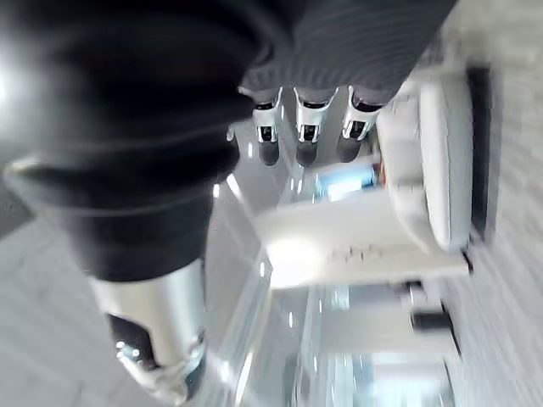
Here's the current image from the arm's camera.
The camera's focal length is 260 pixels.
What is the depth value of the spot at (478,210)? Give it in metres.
0.247
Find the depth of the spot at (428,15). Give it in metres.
0.062
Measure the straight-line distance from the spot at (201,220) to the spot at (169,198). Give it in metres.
0.014
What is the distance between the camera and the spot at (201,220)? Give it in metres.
0.072
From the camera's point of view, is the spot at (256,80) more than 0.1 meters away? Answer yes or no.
No.
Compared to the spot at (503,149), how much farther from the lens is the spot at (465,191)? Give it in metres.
0.050
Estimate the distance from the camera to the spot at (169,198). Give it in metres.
0.060
